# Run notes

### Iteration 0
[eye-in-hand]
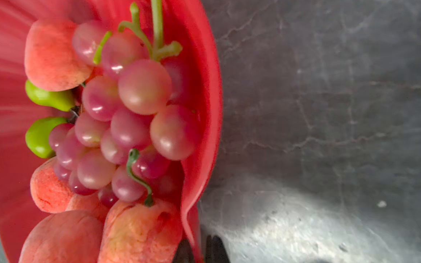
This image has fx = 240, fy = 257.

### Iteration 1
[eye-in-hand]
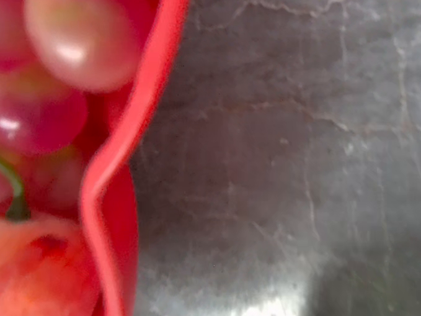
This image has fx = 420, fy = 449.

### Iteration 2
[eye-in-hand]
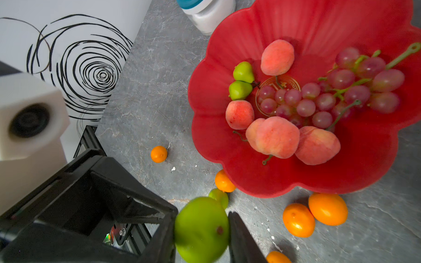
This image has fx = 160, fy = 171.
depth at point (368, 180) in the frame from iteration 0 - 10 cm
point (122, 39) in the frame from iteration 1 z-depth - 7 cm

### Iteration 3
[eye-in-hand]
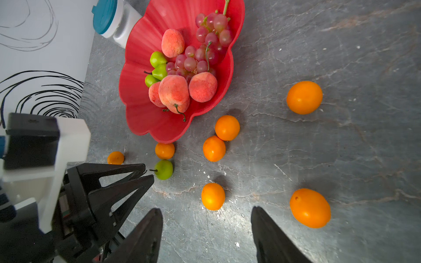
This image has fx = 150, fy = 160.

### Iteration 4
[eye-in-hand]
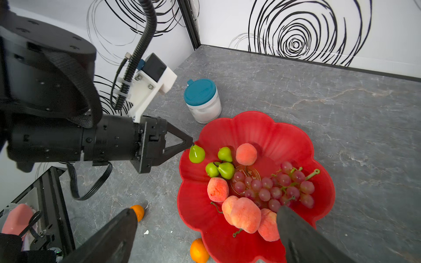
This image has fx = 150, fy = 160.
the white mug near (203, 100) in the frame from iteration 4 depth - 35 cm
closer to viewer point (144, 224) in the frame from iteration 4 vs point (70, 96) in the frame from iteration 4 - Point (70, 96) in the frame from iteration 4

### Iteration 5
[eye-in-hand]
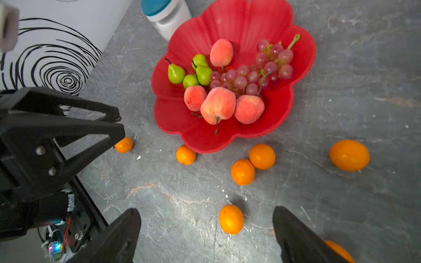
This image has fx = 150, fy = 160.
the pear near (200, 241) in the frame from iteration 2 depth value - 7 cm
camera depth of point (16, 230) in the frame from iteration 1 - 10 cm
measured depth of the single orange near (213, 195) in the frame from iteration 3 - 19 cm
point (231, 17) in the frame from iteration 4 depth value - 54 cm
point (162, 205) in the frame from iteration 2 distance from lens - 12 cm
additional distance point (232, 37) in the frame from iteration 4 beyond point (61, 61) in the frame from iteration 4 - 48 cm
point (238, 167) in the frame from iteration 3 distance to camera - 20 cm
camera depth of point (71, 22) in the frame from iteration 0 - 14 cm
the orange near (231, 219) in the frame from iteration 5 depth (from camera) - 18 cm
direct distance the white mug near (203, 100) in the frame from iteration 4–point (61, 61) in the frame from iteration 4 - 26 cm
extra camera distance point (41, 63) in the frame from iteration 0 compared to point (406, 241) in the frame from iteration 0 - 3 cm
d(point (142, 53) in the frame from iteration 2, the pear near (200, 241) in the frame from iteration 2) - 49 cm
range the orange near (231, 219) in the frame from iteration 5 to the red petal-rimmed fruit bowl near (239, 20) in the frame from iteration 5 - 30 cm
